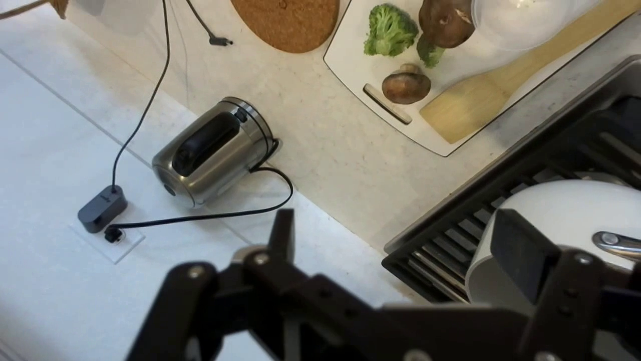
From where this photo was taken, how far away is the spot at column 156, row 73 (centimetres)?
about 80.9 cm
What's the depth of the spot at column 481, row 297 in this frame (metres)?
about 0.433 m
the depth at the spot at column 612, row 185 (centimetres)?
about 34.6 cm
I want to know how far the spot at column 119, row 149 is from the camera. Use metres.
about 0.763 m
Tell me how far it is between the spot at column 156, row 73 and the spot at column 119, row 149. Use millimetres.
about 185 mm
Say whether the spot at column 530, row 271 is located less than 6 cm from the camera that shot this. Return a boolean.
false
